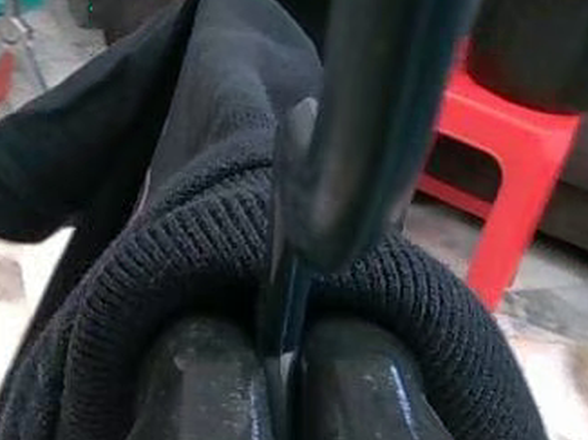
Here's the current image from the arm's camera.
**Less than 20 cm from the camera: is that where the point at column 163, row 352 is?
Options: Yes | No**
Yes

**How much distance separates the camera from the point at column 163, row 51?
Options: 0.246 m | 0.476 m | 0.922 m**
0.246 m

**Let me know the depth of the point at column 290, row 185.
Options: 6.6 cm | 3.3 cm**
6.6 cm

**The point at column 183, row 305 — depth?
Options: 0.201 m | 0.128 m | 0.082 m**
0.082 m

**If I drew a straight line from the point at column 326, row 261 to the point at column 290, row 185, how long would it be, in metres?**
0.007 m

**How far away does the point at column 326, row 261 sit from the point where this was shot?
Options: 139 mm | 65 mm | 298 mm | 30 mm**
65 mm

